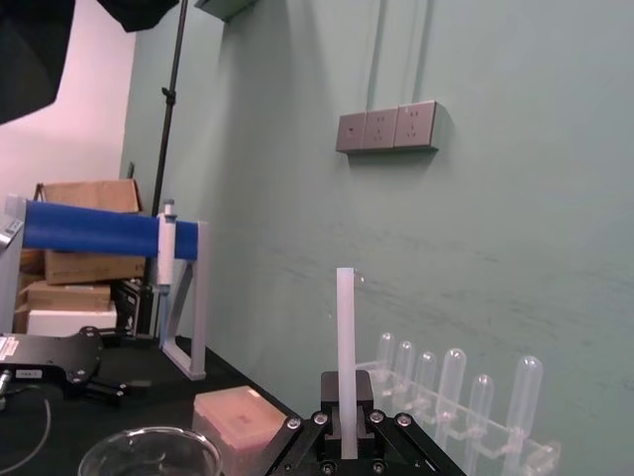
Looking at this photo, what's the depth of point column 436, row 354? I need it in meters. 0.75
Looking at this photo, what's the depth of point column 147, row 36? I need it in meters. 2.24
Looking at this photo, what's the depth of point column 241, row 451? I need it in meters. 0.43
